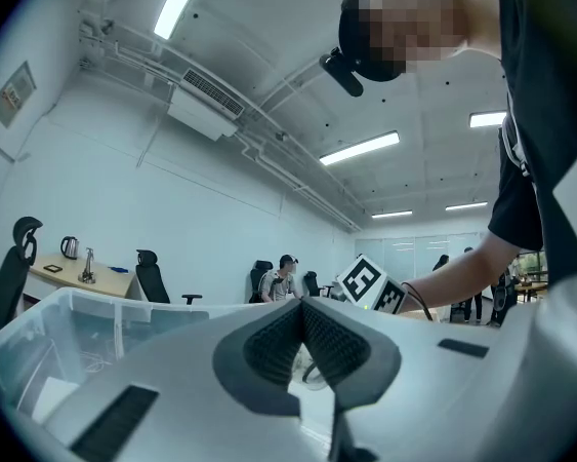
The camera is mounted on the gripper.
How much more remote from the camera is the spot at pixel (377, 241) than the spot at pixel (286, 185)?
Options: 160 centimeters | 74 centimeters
160 centimeters
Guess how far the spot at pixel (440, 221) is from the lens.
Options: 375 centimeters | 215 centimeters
375 centimeters
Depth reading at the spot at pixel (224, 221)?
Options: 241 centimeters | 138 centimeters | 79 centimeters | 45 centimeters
241 centimeters
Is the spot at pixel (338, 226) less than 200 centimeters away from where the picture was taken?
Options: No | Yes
No
